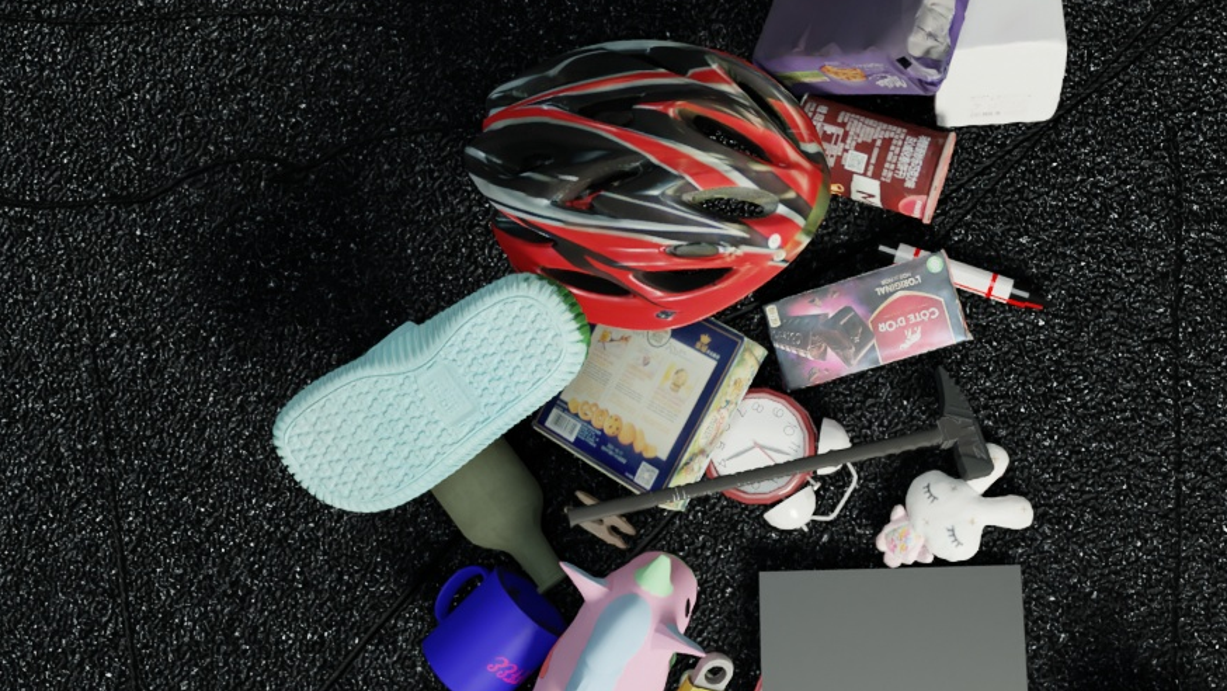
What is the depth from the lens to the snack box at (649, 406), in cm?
100.7
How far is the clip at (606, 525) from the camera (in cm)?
104.7
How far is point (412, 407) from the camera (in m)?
0.928
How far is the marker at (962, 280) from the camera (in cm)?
102.1
